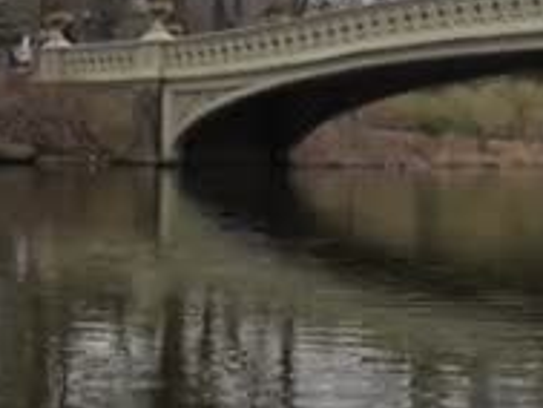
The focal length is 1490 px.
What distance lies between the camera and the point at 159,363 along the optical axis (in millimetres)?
8174

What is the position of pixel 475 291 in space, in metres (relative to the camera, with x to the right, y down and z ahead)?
(1.61, 0.69, 11.89)

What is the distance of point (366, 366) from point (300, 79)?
1730 centimetres

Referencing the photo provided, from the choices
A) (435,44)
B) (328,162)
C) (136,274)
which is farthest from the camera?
(328,162)

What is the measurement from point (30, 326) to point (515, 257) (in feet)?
21.9

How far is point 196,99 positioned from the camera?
28.4 m

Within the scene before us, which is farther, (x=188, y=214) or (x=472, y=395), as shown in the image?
(x=188, y=214)

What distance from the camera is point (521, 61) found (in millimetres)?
23377

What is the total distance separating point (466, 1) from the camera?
22.1 meters

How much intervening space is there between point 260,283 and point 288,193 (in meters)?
12.2

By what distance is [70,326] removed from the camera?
9.33 m

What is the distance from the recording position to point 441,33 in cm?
2239

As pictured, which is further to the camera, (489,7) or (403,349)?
(489,7)

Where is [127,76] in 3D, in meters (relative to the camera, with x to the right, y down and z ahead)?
(-2.84, -2.52, 29.38)

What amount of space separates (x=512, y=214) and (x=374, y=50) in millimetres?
4221

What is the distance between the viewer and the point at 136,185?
79.5ft

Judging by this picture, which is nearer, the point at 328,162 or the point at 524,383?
the point at 524,383

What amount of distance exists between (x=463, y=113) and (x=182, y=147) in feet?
32.9

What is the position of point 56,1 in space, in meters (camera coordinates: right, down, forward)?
(-5.30, -4.98, 36.51)

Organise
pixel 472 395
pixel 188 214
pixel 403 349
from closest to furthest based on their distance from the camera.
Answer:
pixel 472 395 → pixel 403 349 → pixel 188 214

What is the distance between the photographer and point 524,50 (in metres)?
21.6

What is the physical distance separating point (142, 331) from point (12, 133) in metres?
20.9

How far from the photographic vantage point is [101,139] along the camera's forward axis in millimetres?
29671
